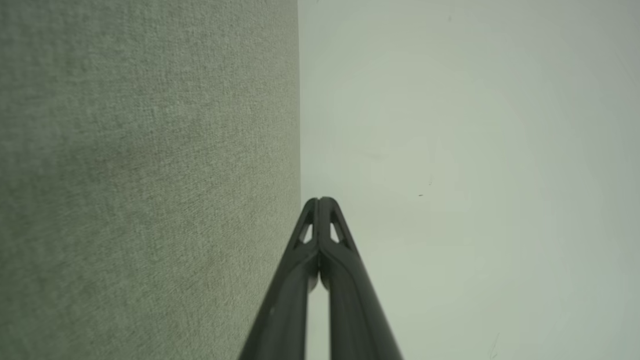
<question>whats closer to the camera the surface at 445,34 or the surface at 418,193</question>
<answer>the surface at 445,34</answer>
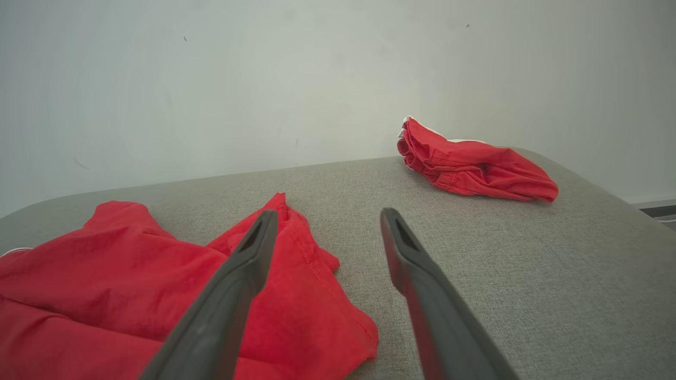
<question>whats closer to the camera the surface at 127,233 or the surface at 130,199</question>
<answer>the surface at 127,233</answer>
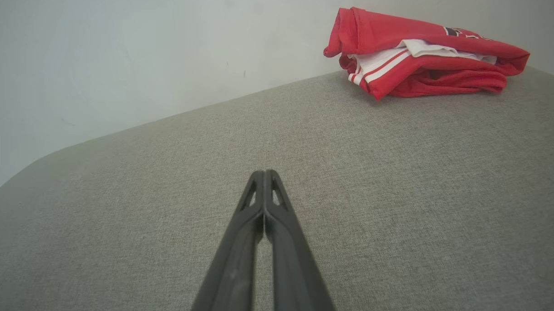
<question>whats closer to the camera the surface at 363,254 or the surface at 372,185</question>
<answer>the surface at 363,254</answer>
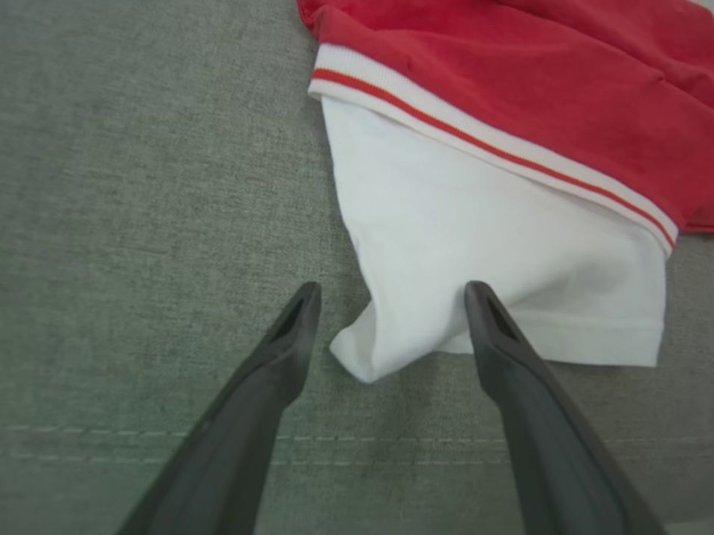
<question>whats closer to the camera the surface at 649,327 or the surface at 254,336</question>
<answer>the surface at 254,336</answer>
